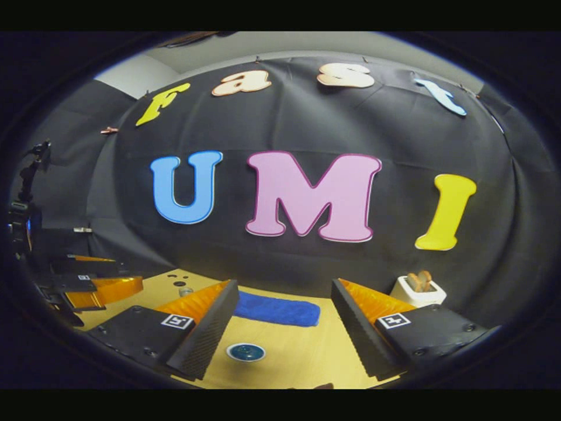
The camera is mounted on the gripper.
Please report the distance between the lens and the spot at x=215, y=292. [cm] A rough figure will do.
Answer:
roughly 11 cm
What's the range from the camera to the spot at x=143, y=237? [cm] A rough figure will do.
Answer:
roughly 72 cm
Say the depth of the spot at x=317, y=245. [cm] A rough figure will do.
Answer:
roughly 55 cm
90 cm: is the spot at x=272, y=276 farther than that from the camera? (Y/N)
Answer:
N
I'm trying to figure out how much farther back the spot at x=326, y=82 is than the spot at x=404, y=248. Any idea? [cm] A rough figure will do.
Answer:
roughly 7 cm
